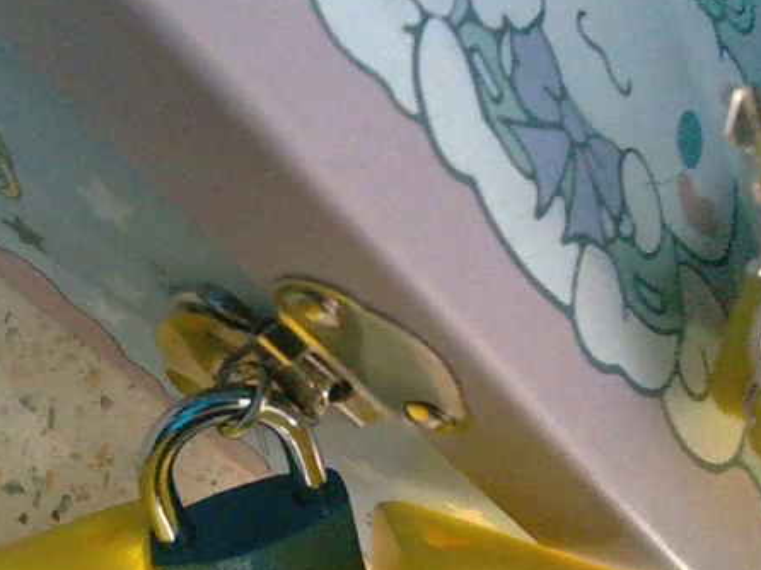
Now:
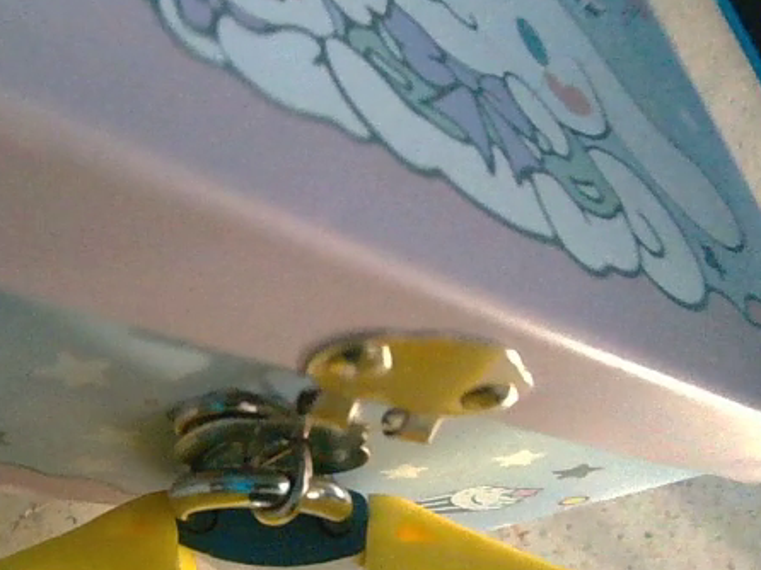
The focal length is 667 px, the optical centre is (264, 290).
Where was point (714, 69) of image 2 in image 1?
out of view
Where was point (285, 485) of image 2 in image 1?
moved
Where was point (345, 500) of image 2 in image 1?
moved
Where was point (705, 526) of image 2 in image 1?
out of view
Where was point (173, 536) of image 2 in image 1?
on the gripper
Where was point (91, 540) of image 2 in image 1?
on the gripper
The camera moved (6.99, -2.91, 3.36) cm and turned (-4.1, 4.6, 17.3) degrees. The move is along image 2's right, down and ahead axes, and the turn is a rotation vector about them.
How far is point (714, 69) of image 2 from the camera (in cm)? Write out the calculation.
In image 1: out of view, so can't triangulate
Estimated depth: about 41.2 cm
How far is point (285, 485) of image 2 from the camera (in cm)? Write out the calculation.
In image 1: it moved, so can't triangulate
Estimated depth: about 7.4 cm
